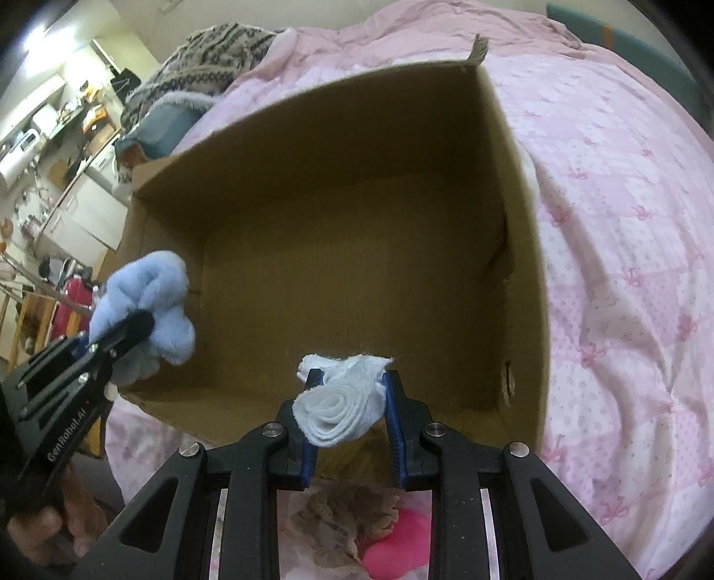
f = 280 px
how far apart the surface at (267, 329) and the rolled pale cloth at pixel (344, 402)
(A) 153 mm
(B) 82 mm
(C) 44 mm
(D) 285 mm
A
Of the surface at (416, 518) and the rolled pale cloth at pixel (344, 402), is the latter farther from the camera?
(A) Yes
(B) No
B
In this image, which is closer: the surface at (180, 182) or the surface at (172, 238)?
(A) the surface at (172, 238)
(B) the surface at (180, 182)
B
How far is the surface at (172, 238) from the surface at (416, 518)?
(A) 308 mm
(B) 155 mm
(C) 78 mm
A
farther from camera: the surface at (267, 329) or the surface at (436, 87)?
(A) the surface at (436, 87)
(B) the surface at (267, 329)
B
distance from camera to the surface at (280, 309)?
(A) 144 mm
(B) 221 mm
B
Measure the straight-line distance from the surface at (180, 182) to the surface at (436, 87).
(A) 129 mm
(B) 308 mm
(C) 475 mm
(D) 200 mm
D
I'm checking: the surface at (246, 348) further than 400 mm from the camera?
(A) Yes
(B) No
B
